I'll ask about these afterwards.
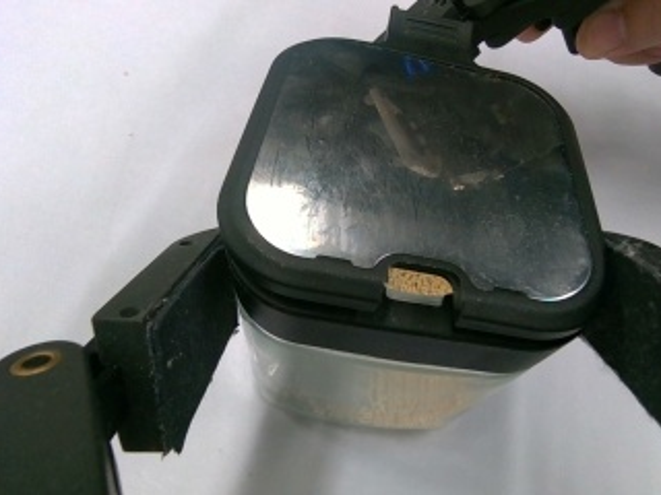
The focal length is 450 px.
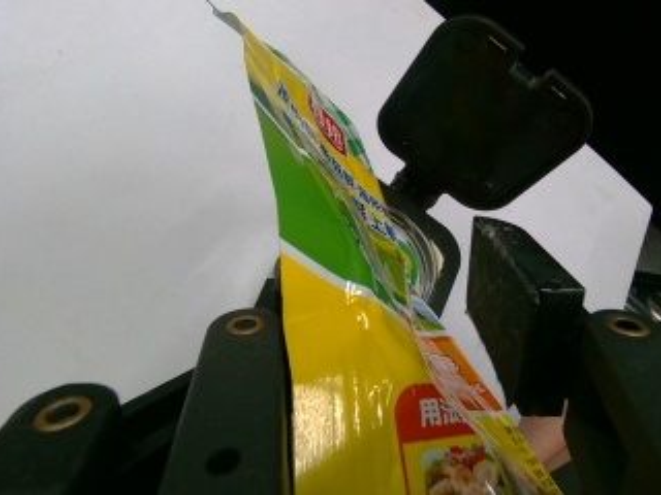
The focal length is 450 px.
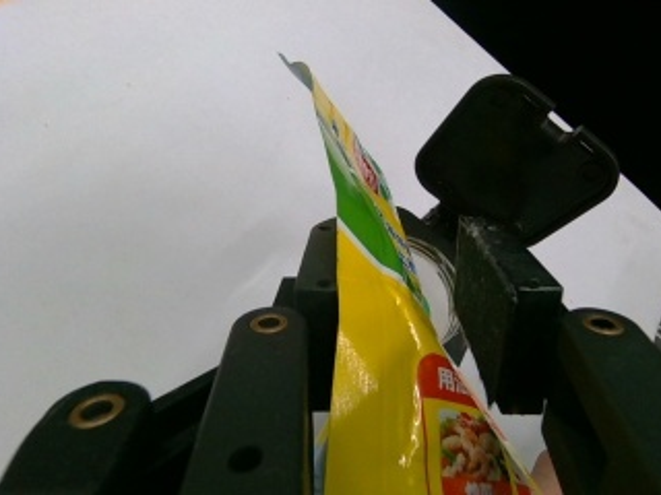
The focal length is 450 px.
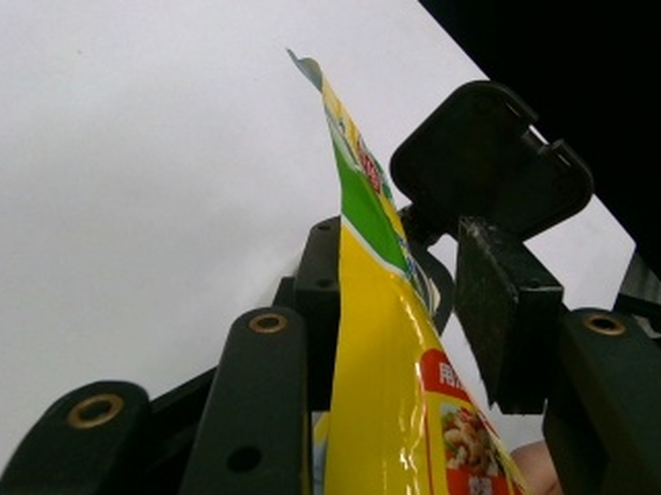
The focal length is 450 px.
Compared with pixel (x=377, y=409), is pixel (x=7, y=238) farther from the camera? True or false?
True
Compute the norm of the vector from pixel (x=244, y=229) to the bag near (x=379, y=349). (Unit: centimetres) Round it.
Approximately 21 cm
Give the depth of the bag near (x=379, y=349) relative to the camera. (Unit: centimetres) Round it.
Approximately 8 cm
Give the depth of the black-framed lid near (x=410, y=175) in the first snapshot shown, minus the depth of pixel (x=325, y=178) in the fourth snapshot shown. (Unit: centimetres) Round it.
-23 cm
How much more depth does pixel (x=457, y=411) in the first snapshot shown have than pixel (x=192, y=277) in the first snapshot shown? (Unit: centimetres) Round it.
Approximately 4 cm
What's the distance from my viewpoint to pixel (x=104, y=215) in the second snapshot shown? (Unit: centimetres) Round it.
Approximately 25 cm
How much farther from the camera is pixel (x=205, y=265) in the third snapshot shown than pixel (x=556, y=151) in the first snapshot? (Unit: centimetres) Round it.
18 cm
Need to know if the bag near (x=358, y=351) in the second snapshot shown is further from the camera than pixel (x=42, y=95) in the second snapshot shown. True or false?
False
